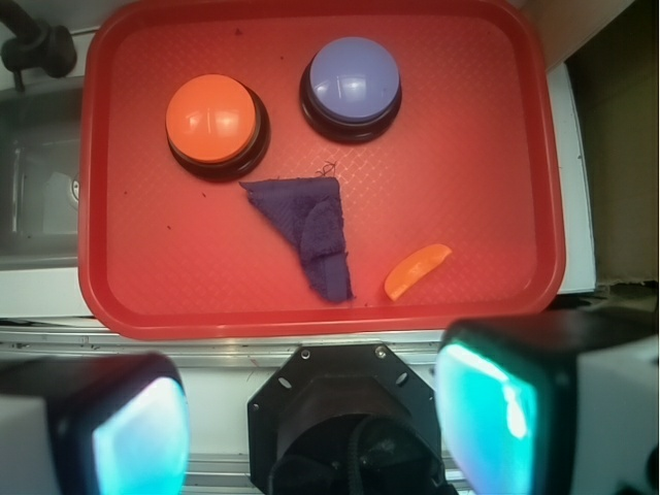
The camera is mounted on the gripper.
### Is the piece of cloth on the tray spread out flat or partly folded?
Partly folded

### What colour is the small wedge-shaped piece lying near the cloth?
Orange

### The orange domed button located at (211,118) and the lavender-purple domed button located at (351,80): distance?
10.8 cm.

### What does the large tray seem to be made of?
Textured plastic

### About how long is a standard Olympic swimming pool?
A standard Olympic swimming pool is 50 metres long.

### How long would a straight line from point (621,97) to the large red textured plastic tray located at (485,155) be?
12.2 cm.

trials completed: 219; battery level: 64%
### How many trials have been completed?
219 trials

